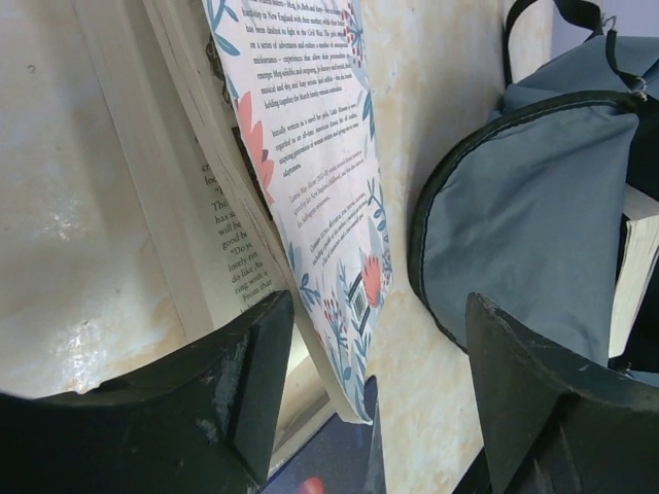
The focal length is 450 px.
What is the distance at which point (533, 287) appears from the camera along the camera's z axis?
315mm

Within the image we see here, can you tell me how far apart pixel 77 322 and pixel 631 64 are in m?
0.405

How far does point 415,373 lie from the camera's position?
365mm

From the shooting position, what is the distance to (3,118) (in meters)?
0.132

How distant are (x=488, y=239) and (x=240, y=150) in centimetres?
22.5

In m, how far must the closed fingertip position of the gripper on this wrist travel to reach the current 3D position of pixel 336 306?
0.035

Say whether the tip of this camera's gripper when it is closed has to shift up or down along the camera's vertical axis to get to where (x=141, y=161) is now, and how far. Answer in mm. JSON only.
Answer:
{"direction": "up", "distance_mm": 48}

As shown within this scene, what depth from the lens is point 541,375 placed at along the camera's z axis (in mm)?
76

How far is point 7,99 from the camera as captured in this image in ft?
0.433

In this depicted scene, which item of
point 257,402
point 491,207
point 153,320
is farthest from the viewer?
point 491,207

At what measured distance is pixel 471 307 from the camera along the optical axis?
0.134 metres

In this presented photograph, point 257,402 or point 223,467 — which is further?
point 257,402

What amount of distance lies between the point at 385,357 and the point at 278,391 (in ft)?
0.663

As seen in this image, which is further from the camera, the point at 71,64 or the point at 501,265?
the point at 501,265

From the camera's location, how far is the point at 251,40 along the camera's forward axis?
0.448 ft

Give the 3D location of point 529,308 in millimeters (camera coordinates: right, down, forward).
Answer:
(151, 46, 320)

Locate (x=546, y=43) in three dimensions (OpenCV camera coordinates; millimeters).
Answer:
(320, -301, 623)

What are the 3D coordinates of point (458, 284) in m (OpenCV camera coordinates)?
(0.099, 0.029, 0.331)

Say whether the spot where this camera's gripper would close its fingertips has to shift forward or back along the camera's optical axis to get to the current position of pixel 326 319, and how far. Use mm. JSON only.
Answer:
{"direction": "forward", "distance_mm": 21}

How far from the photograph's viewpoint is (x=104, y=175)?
6.06 inches

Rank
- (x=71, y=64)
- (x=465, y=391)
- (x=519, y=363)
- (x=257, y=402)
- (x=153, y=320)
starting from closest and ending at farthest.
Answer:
(x=519, y=363) < (x=257, y=402) < (x=71, y=64) < (x=153, y=320) < (x=465, y=391)

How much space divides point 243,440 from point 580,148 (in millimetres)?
294

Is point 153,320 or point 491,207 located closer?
point 153,320

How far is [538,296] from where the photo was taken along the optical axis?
1.036ft

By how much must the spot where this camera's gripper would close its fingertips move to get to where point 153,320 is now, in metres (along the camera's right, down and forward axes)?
(-0.081, 0.008, 0.025)

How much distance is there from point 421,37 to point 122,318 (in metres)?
0.272

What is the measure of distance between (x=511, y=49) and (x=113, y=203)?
0.477 m
